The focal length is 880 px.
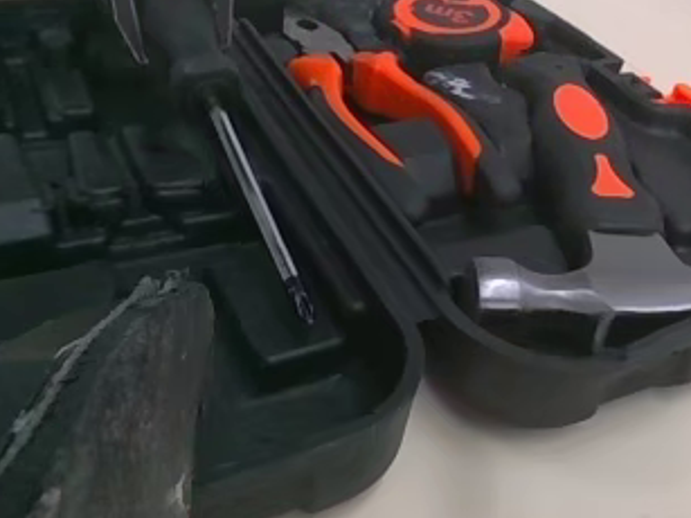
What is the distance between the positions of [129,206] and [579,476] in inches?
5.70

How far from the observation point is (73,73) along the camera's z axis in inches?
12.79

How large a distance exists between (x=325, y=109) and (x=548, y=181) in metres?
0.079

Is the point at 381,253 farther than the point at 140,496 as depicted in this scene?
Yes

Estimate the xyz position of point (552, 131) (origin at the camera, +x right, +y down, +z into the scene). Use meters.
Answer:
(0.069, -0.042, 0.287)

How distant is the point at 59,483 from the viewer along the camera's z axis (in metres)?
0.064

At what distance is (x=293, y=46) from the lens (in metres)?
0.343

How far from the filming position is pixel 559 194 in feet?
0.872

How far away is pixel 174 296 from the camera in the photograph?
95 mm

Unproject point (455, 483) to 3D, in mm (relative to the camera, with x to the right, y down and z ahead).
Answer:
(26, 51, 204)

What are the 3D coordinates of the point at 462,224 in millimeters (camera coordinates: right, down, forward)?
(36, -11, 269)

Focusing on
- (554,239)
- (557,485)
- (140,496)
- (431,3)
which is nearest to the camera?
(140,496)

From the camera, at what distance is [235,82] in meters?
0.289

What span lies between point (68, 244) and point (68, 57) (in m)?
0.111

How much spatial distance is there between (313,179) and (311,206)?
0.47 inches

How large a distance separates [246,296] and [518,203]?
0.303 feet

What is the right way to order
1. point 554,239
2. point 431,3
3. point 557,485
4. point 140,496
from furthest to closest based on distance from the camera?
point 431,3
point 554,239
point 557,485
point 140,496

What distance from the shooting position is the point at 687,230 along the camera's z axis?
0.847 ft

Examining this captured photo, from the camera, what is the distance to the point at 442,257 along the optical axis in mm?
244

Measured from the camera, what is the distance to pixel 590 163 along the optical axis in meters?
0.272

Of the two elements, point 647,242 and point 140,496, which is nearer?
point 140,496

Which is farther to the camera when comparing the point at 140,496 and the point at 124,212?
the point at 124,212
